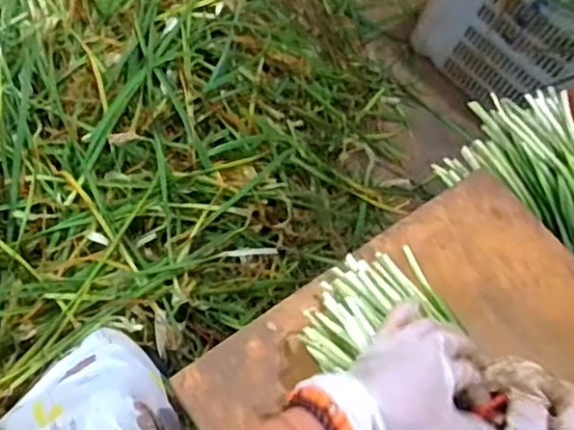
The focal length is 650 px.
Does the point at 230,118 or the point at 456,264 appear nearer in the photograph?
the point at 456,264

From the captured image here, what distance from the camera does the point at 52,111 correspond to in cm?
89.8

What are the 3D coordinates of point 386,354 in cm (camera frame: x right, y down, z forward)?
(6.4, 9.4, 46.2)

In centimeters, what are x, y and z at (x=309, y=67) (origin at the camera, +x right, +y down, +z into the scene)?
(3.4, -26.9, 119.6)

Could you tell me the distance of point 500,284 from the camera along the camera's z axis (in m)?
0.636

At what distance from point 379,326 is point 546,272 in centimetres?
21.6

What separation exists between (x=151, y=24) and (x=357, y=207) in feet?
1.531

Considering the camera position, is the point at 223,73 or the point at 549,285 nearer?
the point at 549,285

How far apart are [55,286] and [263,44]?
0.543 meters

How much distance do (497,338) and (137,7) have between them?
2.291 ft

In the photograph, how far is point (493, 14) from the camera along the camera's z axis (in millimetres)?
1170

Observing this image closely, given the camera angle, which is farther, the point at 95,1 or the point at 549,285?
the point at 95,1

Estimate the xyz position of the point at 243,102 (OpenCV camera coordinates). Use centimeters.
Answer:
(-7.2, -17.7, 101.8)

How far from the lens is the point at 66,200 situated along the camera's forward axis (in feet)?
2.836

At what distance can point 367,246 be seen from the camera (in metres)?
0.634

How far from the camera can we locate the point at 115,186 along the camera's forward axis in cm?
89.8

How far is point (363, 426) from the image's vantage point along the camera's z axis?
41.1 cm

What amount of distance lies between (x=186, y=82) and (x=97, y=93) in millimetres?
134

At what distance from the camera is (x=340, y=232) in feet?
3.591

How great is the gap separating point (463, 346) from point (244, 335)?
176 millimetres

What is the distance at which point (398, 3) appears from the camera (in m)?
1.424
